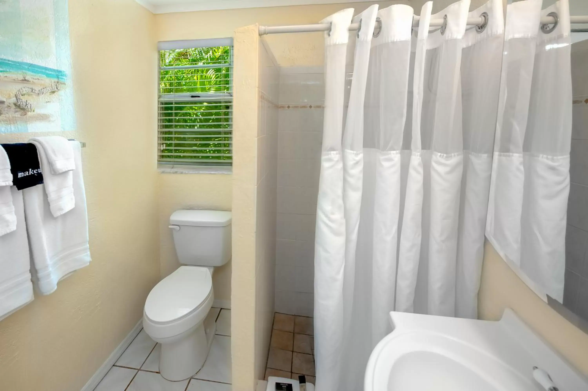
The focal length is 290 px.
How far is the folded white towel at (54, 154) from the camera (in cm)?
121.6
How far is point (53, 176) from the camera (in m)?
1.215
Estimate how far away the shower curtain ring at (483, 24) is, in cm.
94.5
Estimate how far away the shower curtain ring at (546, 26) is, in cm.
74.4
